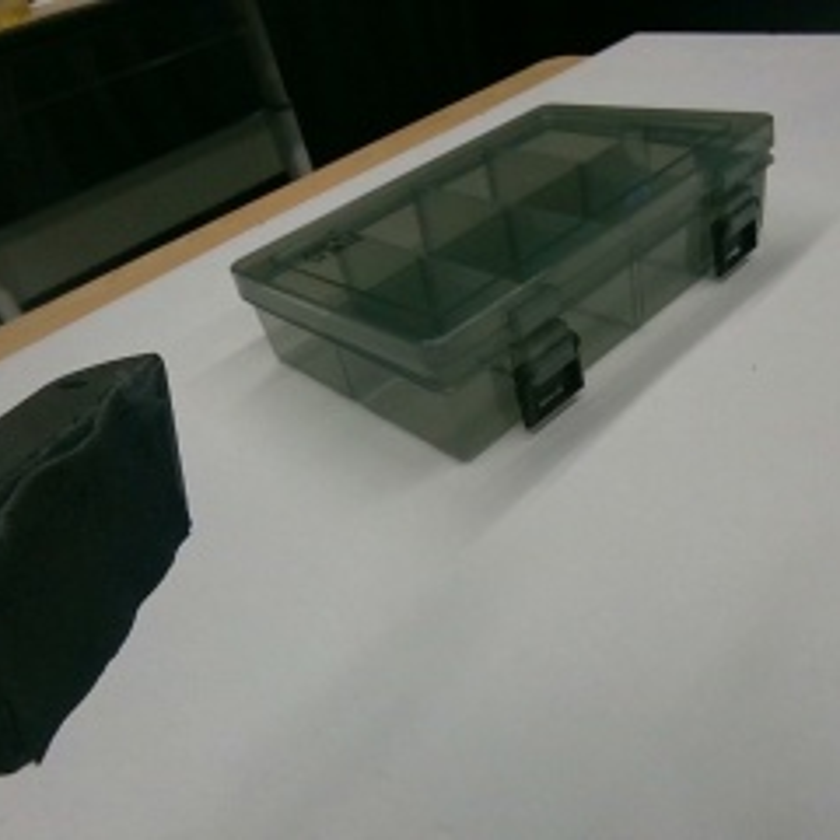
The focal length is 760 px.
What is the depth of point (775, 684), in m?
0.175
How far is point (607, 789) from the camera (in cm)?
16.4
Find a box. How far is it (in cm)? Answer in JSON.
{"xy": [519, 316], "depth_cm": 24.1}
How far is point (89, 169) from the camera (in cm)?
177.7
